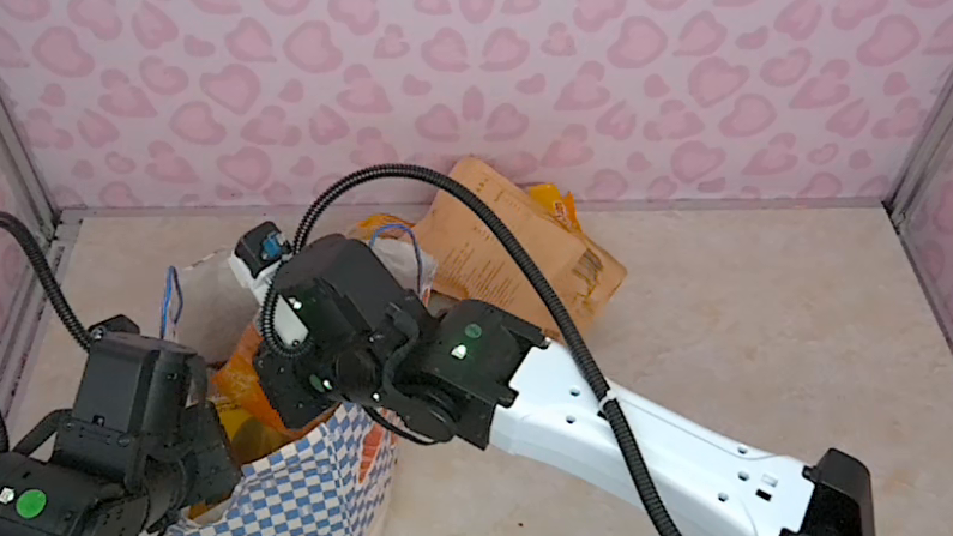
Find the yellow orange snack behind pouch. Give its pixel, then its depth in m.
(547, 192), 1.184 m
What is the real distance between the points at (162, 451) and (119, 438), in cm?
8.0
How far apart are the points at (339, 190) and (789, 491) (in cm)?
35.4
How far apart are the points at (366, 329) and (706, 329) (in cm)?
66.1
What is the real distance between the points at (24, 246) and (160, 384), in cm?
13.6
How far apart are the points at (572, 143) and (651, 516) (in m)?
0.783
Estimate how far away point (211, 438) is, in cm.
64.5
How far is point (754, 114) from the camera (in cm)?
115.8
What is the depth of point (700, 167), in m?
1.224
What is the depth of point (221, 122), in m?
1.151
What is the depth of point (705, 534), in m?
0.514
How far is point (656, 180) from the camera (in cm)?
124.4
